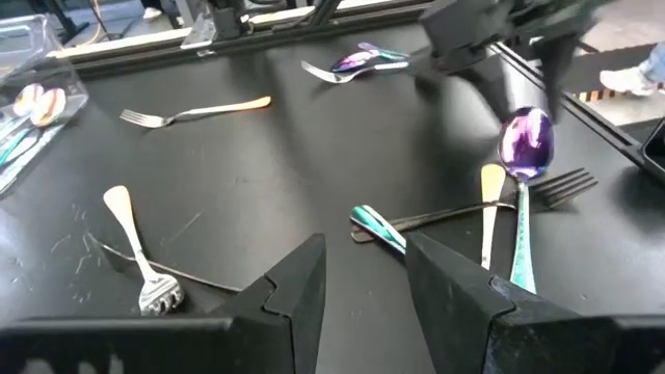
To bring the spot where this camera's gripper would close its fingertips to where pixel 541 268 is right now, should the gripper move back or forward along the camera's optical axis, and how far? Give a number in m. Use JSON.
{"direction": "forward", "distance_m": 0.100}

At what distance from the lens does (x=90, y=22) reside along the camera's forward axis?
362.2 cm

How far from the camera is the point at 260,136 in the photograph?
0.355m

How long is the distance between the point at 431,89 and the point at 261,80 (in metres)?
0.223

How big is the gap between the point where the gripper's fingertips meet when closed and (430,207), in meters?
0.159

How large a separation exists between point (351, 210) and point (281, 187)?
0.069m

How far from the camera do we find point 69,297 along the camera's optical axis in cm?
23.7

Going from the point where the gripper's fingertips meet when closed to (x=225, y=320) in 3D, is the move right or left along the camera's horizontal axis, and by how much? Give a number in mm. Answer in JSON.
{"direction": "left", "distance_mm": 22}

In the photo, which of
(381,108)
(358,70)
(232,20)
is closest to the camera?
(381,108)

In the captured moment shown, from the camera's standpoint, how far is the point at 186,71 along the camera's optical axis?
0.507 meters

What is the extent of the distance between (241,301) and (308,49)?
50.7cm

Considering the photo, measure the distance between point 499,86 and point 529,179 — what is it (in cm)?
9.3

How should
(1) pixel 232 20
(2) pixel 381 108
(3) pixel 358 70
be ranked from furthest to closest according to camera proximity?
(1) pixel 232 20 → (3) pixel 358 70 → (2) pixel 381 108

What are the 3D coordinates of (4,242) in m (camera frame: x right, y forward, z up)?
(-0.284, 0.286, -0.045)

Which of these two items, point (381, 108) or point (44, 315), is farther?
point (381, 108)

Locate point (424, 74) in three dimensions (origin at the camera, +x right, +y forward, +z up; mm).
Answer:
(108, 410, 142)

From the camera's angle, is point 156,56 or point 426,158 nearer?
point 426,158

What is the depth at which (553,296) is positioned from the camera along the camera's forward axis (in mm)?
196

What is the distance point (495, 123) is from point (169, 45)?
0.531 m

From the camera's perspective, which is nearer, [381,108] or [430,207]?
[430,207]

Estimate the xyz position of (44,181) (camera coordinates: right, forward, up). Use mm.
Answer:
(-302, 345, 9)

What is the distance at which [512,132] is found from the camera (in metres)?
0.243

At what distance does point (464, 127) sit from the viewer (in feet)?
1.064

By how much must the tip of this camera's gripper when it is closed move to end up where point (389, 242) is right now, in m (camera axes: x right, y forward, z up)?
(0.027, 0.125, -0.017)

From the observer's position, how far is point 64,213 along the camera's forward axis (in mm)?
304

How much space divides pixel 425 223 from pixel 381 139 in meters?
0.110

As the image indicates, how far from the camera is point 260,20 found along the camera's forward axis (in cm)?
56.4
